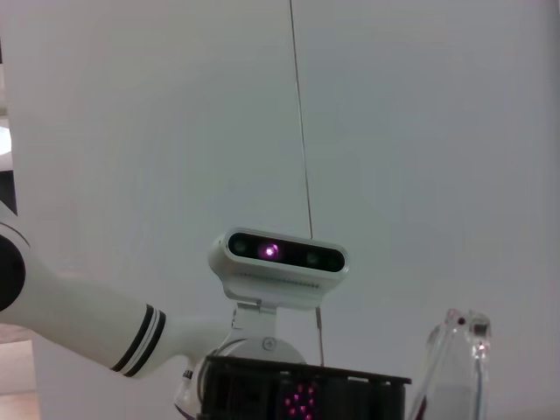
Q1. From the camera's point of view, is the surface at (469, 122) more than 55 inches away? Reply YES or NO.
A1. NO

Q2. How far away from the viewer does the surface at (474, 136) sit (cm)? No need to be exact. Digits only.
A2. 70

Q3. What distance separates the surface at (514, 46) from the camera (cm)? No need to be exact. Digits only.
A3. 69

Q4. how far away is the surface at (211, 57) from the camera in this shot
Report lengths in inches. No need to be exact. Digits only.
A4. 28

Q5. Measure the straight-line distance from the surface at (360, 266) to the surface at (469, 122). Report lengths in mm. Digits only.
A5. 238

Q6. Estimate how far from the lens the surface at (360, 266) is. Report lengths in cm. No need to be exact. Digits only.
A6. 72

